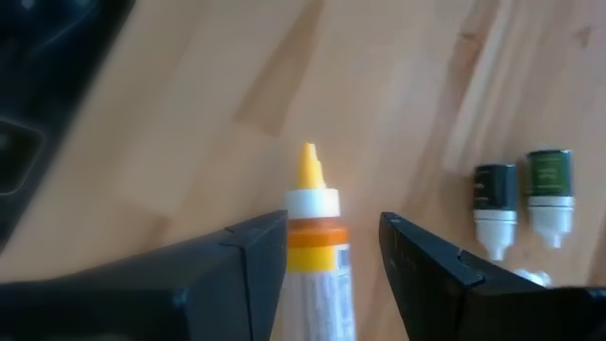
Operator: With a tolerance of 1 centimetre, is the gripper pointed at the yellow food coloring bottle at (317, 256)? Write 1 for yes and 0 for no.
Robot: 0
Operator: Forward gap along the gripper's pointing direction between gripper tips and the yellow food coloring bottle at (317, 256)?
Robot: 2.0 centimetres
